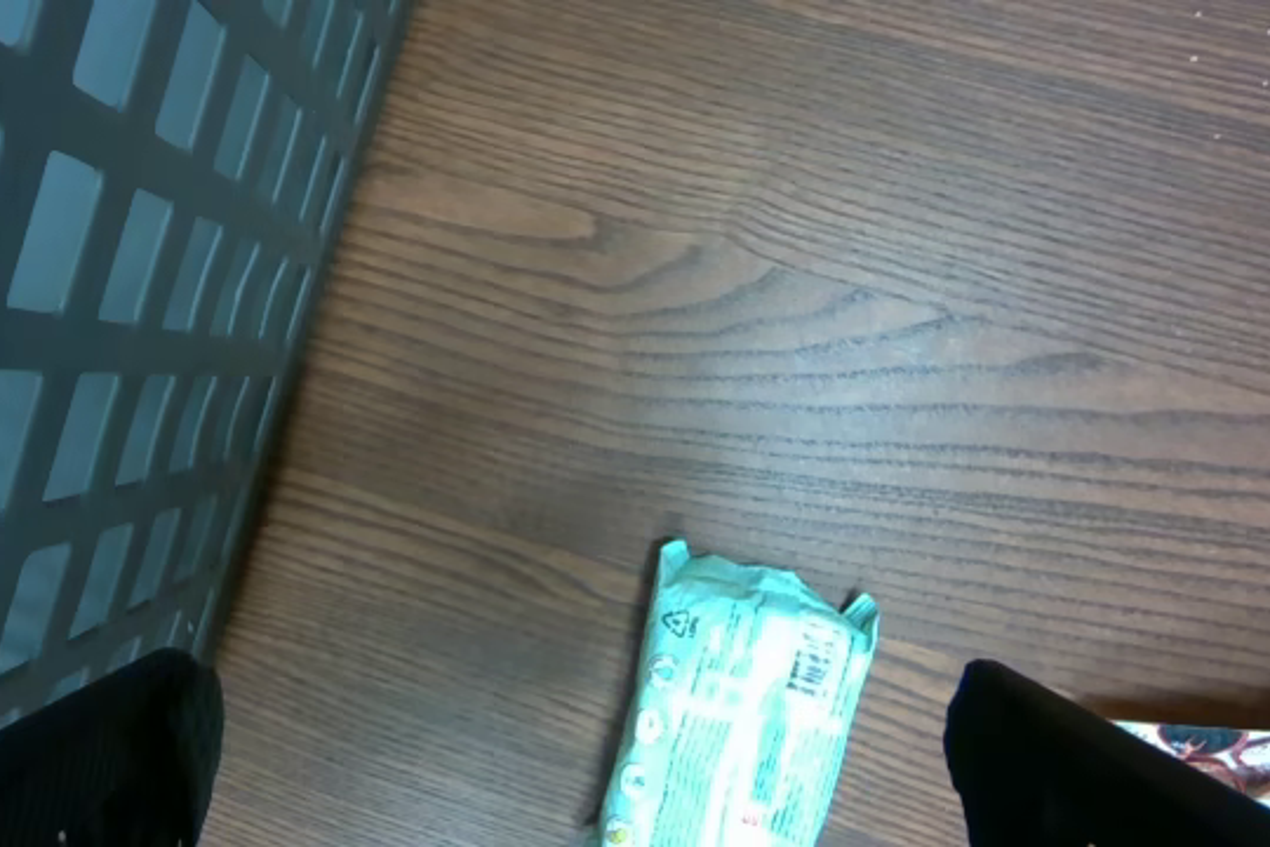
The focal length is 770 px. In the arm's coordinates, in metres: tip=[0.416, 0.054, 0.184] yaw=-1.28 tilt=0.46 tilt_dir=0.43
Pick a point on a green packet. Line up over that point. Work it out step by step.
Green packet: at (753, 655)
Going straight down, the gripper lands at: (601, 516)
Gap right in the picture ≈ 0.053 m
Gap up in the picture ≈ -0.044 m
Picture right, in the arm's axes = (cos(yaw), sin(yaw)) = (cos(-1.28), sin(-1.28)) = (0.287, -0.958)
Picture up, in the arm's axes = (-sin(yaw), cos(yaw)) = (0.958, 0.287)
Move = gap right × picture right + gap up × picture up = 0.053 × (0.287, -0.958) + (-0.044) × (0.958, 0.287) = (-0.027, -0.063) m
Goal = tip + move = (0.416, 0.054) + (-0.027, -0.063) = (0.389, -0.009) m
Distance to move = √((-0.027)² + (-0.063)²) = 0.069 m
Lined up to begin with (within 0.02 m)? 0.069 ≥ 0.02, so no
